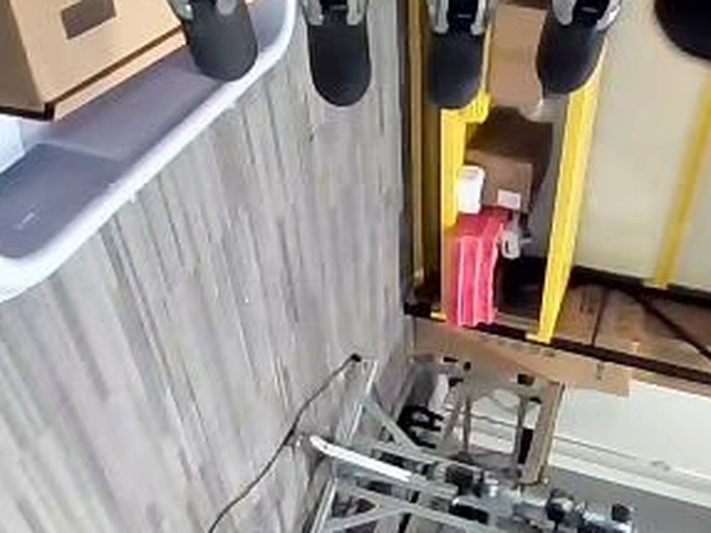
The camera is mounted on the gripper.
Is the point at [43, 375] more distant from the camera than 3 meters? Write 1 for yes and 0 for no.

0

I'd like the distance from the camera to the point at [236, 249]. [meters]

1.773 meters.

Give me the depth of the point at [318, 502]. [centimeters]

269.1 centimeters.

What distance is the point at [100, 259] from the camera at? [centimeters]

133.7 centimeters.

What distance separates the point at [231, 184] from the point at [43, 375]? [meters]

0.582 meters.

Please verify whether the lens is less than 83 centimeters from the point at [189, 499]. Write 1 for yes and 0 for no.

0

